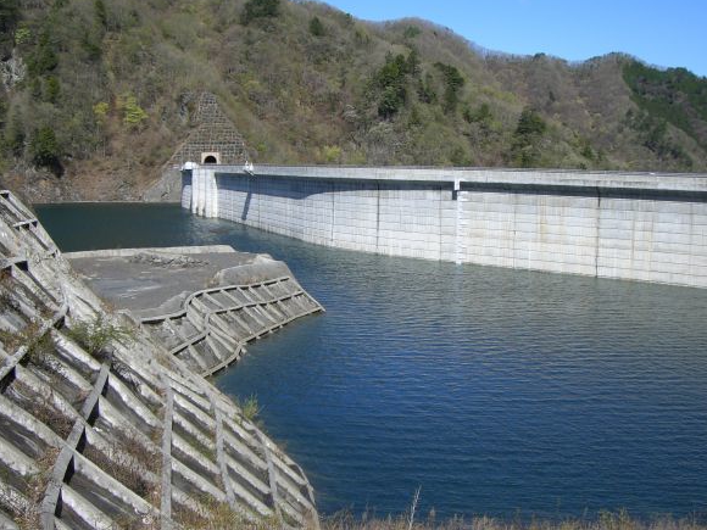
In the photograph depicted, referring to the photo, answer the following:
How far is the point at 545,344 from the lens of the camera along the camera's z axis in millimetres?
32885

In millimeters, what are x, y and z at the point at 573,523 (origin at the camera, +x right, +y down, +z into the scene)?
(4393, 5159, 16401)

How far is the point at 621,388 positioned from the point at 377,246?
31429 millimetres

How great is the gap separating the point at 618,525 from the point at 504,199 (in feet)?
120

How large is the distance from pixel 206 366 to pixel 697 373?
17218mm

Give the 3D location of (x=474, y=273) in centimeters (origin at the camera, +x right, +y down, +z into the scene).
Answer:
(731, 51, 4947)

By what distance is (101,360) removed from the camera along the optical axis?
17488 millimetres

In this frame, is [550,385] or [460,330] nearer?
[550,385]

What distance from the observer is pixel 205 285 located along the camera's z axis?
3398 centimetres

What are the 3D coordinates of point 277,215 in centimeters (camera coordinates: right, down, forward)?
(-654, -429, 7070)

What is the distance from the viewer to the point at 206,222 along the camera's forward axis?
79187mm

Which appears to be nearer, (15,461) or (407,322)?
(15,461)

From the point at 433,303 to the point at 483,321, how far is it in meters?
4.01

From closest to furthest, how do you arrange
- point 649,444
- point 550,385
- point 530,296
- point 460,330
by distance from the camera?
1. point 649,444
2. point 550,385
3. point 460,330
4. point 530,296

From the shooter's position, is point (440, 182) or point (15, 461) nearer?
point (15, 461)

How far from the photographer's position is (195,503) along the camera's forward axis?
14460 mm

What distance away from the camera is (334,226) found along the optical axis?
200 feet

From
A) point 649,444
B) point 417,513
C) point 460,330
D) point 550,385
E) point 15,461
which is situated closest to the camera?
point 15,461

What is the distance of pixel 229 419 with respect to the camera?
64.8ft

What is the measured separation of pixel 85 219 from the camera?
7641 centimetres

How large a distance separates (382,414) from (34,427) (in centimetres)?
1237

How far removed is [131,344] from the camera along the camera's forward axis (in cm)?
1931

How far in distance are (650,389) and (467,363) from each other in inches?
250
